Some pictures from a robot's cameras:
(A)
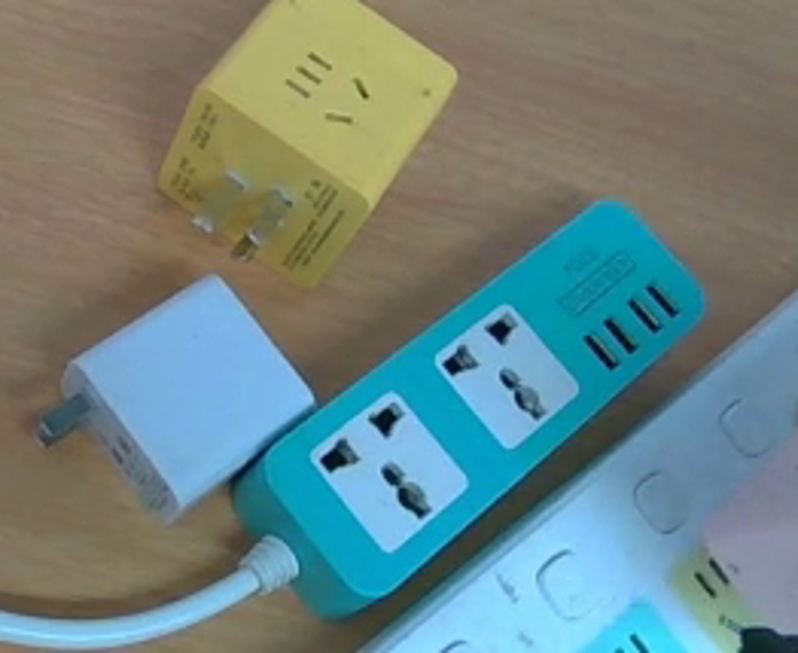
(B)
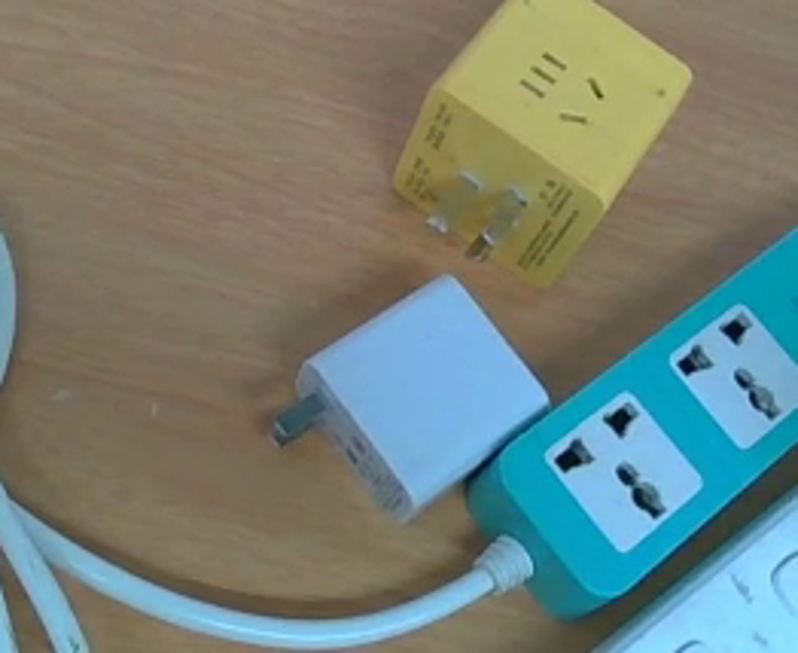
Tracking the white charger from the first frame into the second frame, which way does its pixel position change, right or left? right
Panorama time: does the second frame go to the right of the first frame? no
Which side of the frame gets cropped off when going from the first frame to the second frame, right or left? right
